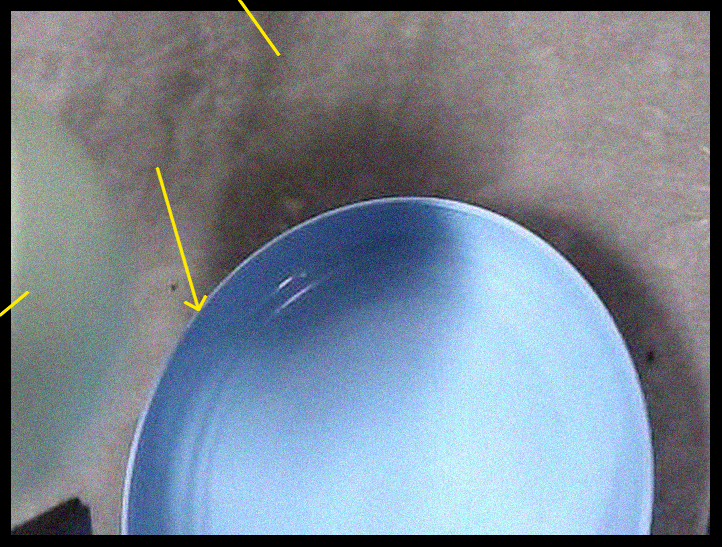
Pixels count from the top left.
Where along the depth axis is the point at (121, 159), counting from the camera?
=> 44.1 cm
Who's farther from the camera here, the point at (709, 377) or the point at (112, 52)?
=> The point at (112, 52)
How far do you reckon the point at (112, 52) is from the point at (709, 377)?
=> 36.0 cm
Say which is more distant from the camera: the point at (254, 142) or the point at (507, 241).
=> The point at (254, 142)
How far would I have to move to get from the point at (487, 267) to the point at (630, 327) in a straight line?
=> 5.5 cm
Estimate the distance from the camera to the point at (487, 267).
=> 30.4 cm
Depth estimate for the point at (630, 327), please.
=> 28.2 cm
